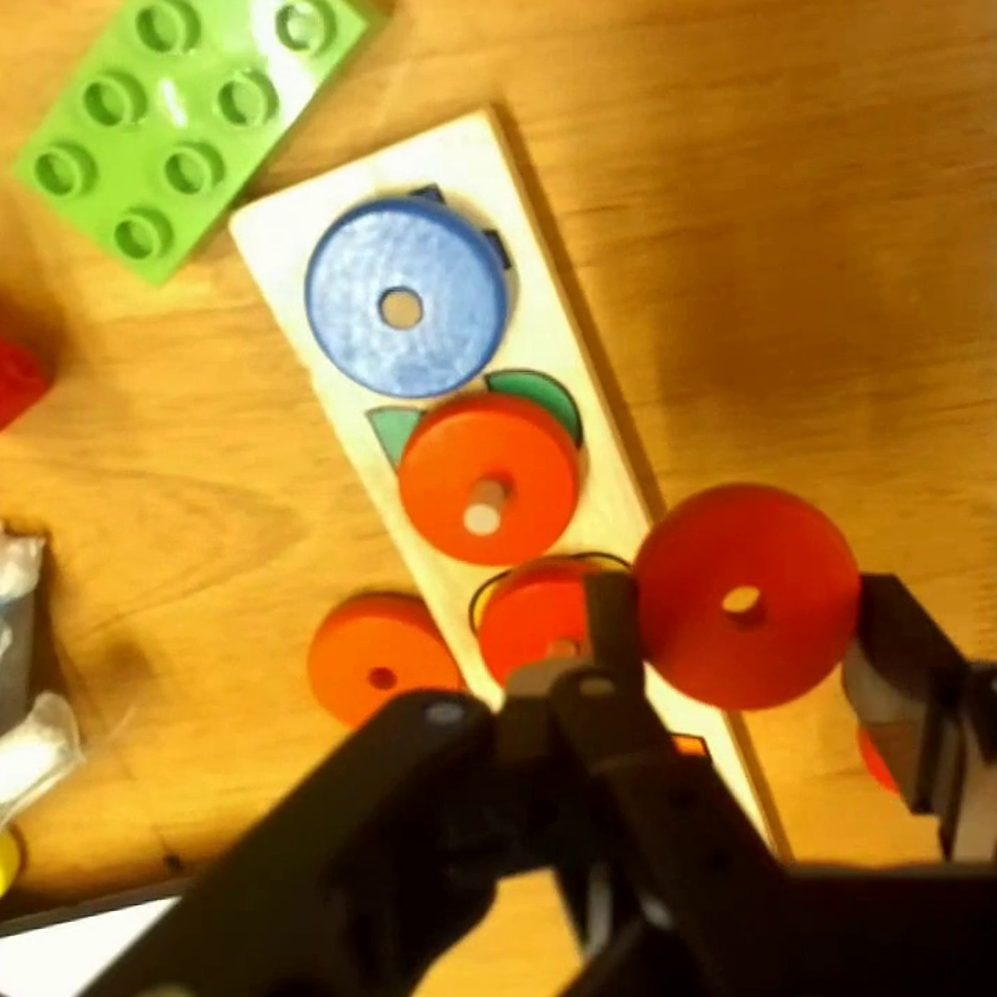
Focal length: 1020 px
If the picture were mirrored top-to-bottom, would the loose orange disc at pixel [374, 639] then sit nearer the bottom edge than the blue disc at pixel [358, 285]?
no
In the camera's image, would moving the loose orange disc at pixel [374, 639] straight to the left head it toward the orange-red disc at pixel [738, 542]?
no
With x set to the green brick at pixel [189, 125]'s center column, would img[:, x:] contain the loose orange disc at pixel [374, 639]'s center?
yes
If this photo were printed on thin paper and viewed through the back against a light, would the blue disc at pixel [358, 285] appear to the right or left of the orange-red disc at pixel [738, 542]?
right
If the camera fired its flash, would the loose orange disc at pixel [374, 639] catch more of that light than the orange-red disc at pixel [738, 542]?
no
